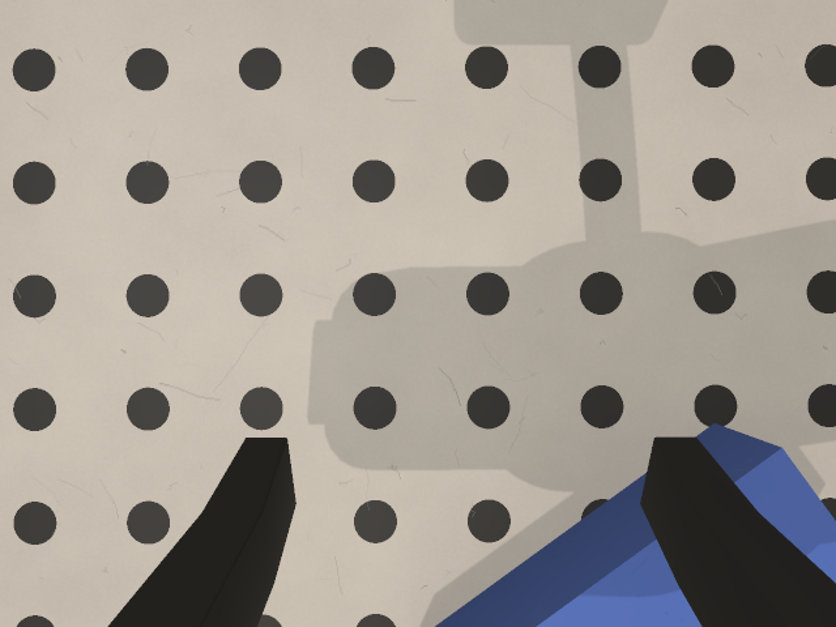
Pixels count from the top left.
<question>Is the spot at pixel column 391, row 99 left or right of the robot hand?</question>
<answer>Left.</answer>
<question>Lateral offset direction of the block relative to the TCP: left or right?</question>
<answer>Right.</answer>
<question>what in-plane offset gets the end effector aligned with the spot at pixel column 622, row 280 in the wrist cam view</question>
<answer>Right by 4.9 cm; up by 2.6 cm.</answer>
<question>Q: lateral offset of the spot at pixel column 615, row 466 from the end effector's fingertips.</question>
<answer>Right by 4.7 cm.</answer>
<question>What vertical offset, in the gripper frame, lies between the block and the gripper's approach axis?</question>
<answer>Down by 2.3 cm.</answer>
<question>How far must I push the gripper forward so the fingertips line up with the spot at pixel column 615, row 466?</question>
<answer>Roughly 3.0 cm.</answer>
